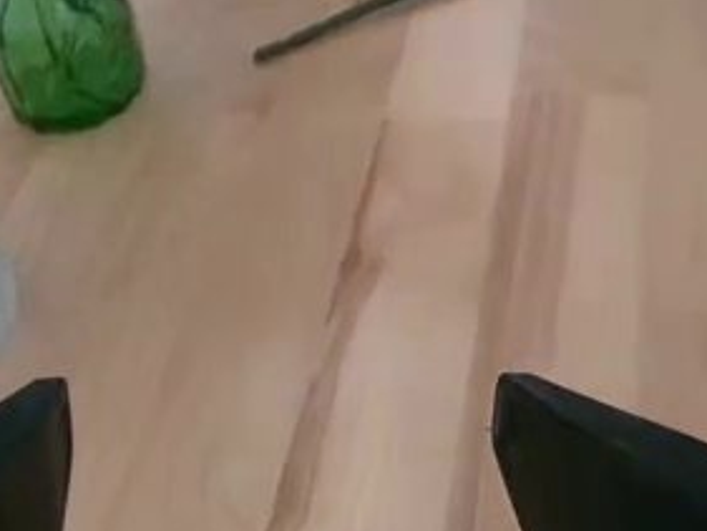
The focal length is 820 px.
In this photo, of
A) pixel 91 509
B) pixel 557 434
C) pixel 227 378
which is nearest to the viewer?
pixel 557 434

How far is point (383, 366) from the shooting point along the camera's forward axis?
0.856 feet

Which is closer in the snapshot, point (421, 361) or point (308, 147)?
point (421, 361)

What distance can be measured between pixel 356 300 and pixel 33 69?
0.163 meters

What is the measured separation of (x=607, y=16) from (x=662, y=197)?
0.105 m

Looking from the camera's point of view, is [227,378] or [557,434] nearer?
[557,434]

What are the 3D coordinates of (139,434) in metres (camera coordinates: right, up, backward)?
(-0.067, -0.053, -0.248)

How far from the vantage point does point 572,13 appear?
37.0 centimetres

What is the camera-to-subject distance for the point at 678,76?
0.340 metres

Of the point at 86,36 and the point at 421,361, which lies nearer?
the point at 421,361

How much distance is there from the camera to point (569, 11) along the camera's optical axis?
37.1cm

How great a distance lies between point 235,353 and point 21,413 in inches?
7.11

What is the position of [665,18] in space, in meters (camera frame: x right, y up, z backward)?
(0.125, 0.101, -0.364)

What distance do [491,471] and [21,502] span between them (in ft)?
0.577

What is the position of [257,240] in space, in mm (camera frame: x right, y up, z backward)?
(-36, 9, -297)

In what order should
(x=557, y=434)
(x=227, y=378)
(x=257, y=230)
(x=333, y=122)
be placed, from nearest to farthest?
(x=557, y=434) → (x=227, y=378) → (x=257, y=230) → (x=333, y=122)

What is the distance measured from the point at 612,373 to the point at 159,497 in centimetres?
13.9

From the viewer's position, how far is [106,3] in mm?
325

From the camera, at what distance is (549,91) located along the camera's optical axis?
1.110 ft

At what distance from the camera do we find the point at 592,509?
87 mm

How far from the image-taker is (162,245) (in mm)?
297

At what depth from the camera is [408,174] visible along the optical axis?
1.028ft

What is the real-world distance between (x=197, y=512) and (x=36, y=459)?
0.153 m
